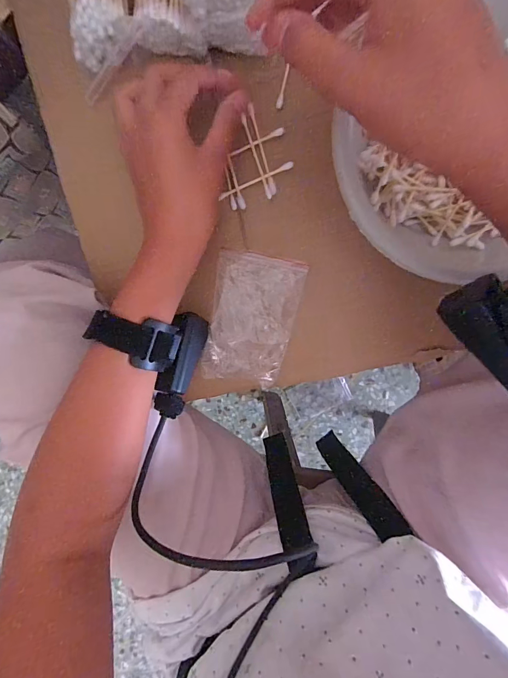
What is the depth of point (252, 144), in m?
0.28
